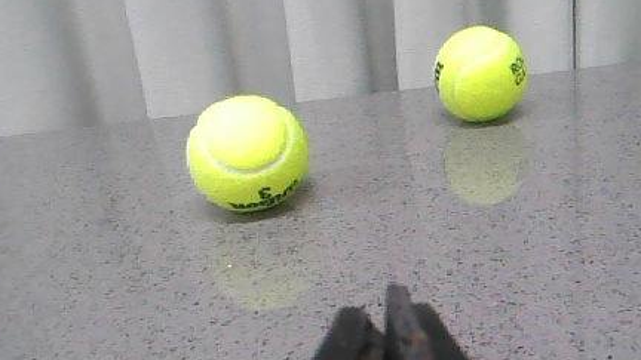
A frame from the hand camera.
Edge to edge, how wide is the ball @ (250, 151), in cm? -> 7.2cm.
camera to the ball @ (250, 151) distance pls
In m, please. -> 0.412m.
